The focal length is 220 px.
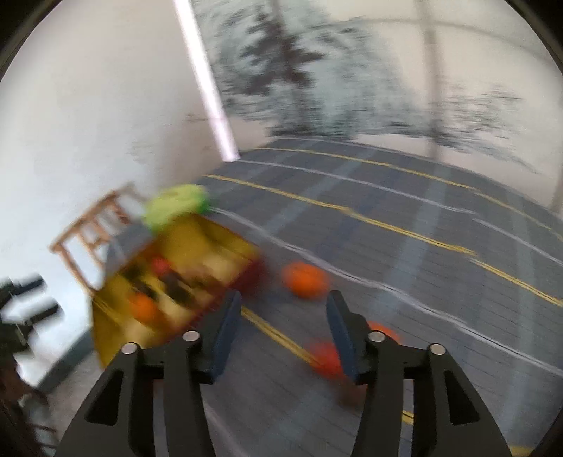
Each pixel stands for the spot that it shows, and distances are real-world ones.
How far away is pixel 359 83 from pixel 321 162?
34.1 centimetres

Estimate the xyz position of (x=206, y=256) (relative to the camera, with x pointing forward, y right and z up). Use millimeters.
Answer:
(317, -116, -28)

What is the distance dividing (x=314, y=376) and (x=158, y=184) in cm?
110.8

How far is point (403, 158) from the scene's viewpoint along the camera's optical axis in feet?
1.519

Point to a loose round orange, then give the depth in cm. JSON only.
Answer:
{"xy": [305, 280], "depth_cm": 21.9}

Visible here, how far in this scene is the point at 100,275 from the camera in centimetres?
80.5

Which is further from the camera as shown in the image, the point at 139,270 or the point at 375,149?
the point at 375,149

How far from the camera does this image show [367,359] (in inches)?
2.54

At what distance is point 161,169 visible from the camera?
94.0 centimetres

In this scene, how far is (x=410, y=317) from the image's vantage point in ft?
0.597

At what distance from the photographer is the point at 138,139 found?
793mm

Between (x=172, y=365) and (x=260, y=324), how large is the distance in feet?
0.549

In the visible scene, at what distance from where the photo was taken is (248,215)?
0.381 m

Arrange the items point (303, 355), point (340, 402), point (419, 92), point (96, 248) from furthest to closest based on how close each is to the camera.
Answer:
point (96, 248) > point (419, 92) > point (303, 355) > point (340, 402)

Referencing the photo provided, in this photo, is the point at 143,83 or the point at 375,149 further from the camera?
the point at 143,83

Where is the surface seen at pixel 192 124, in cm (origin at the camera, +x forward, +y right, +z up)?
(97.0, -47.4, 60.3)

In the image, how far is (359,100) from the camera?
572 mm

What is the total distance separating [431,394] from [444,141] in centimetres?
71.1
